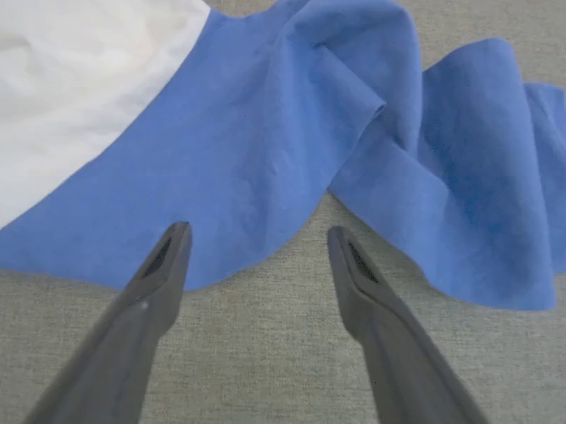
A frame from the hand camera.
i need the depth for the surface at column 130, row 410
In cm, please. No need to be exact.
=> 6 cm
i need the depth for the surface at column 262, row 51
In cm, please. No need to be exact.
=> 18 cm
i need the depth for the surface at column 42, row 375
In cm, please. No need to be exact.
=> 14 cm
